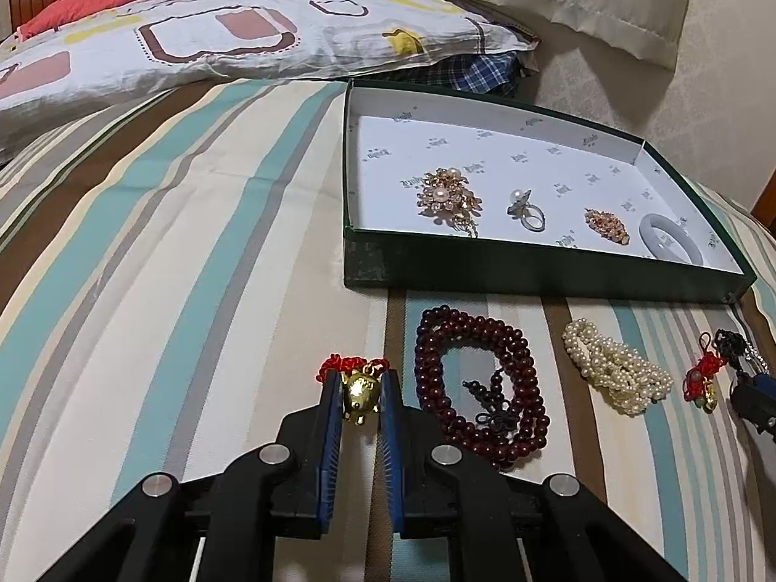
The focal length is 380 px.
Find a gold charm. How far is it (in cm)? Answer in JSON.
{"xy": [360, 384], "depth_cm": 12.6}
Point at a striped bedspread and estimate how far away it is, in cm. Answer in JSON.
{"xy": [134, 303], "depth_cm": 15.7}
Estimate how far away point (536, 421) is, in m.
0.131
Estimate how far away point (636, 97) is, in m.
0.654
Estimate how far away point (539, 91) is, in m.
0.867
